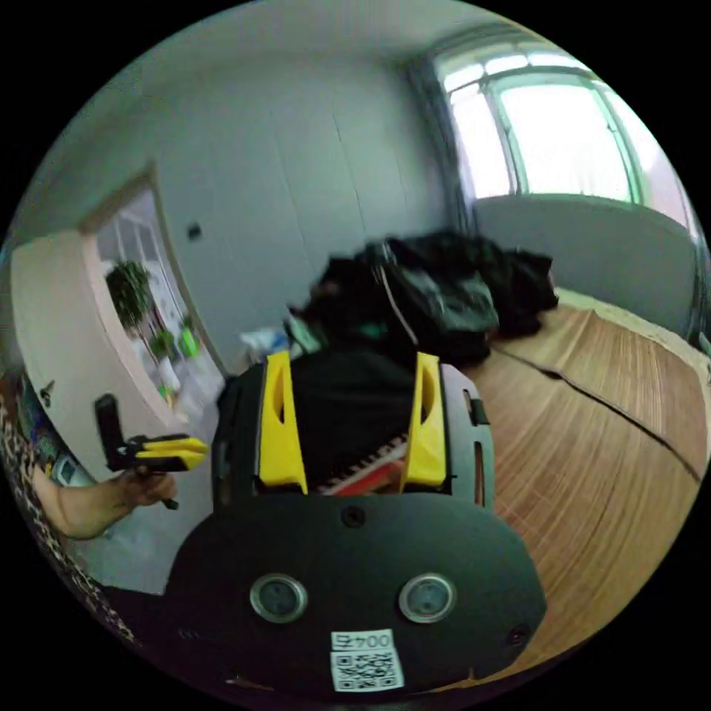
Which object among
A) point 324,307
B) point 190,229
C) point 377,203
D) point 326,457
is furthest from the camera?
point 377,203

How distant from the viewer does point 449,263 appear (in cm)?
60.1

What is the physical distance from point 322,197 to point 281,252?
583 millimetres

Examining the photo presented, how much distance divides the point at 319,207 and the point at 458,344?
1.65 m

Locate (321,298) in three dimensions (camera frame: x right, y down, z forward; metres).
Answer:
(-0.141, -0.246, 0.774)

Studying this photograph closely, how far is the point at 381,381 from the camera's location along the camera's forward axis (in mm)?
356

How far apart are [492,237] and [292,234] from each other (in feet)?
6.15

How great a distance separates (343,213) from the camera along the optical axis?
151.6 cm

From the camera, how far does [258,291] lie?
152.1 cm

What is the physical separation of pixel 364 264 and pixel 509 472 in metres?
0.74

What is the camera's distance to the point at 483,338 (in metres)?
0.52

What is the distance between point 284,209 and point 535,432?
1.92 metres

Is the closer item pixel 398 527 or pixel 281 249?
pixel 398 527

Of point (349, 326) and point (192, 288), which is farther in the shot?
point (192, 288)

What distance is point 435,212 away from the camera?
180.2cm

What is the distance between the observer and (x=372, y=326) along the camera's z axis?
63.8 cm

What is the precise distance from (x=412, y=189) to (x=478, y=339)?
2008 millimetres

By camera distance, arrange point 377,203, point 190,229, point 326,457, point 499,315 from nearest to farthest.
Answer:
point 326,457 → point 499,315 → point 190,229 → point 377,203

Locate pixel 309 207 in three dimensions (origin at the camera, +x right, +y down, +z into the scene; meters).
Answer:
(-0.393, -1.257, 1.389)

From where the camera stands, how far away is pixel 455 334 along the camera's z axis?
48.7 centimetres

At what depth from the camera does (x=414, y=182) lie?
1.59m

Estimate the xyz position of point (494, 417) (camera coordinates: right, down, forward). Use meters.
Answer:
(0.282, 0.115, 0.363)

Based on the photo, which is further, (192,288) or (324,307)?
(192,288)
